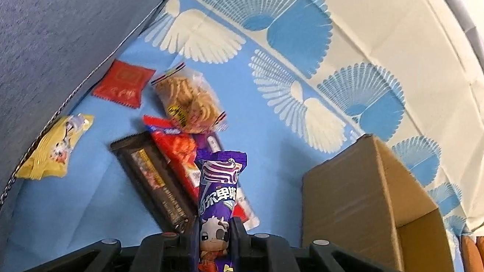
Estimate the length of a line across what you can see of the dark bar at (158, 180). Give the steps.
True size ≈ 3.8 cm
Edge pixels: (138, 193), (172, 172)
Apparent size = √((172 - 138)² + (193 - 172)²) = 40 px
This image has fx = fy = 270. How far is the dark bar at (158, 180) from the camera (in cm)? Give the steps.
Depth = focal length × true size / apparent size = 270 × 3.8 / 40 = 25.6 cm
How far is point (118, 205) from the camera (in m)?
0.228
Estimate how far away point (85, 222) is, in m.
0.204
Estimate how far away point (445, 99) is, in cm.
51.9
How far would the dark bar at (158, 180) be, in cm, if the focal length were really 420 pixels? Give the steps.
Depth = focal length × true size / apparent size = 420 × 3.8 / 40 = 39.9 cm
